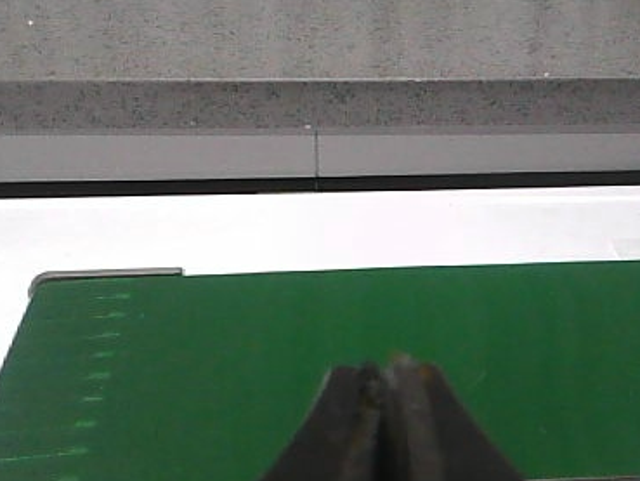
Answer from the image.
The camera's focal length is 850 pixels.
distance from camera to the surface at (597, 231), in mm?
Approx. 616 mm.
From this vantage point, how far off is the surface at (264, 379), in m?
Approx. 0.402 m.
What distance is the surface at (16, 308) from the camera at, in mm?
Approx. 559 mm.
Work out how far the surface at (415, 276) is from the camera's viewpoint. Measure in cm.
Approx. 46.5 cm.
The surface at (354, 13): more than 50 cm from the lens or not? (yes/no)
Yes.
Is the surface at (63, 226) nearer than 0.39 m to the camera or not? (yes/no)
No.
